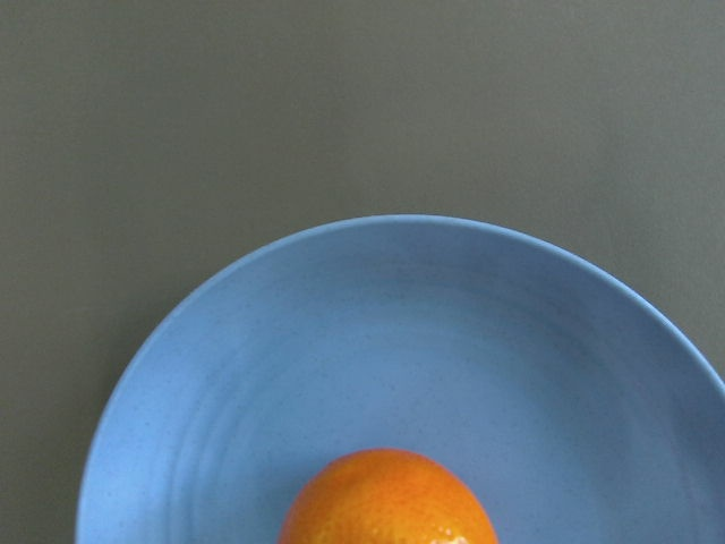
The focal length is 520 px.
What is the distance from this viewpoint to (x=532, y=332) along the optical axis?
0.607 feet

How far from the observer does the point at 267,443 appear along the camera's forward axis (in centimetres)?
20.0

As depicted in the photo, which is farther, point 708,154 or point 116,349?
point 116,349

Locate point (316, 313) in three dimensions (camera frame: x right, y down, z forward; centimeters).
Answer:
(-1.7, 1.6, 19.2)

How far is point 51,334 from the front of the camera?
0.721 ft

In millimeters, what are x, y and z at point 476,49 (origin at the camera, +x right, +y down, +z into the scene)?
(42, -83, 197)

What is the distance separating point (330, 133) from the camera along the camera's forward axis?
0.669 ft

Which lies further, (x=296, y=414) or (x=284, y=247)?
(x=296, y=414)

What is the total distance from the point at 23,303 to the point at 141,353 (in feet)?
0.272

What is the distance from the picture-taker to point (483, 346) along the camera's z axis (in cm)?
18.9

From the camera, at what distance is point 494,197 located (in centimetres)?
19.4

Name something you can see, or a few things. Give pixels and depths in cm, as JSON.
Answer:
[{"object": "orange", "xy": [387, 499], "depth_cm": 15.4}, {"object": "plate", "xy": [341, 341], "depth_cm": 19.7}]

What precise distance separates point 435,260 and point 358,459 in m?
0.071

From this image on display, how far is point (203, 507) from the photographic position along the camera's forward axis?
0.648 ft

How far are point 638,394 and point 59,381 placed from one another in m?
0.224

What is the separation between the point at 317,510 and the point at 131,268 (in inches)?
4.85

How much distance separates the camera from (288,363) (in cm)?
19.8

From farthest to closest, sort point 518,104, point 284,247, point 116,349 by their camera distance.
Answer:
point 116,349 → point 518,104 → point 284,247
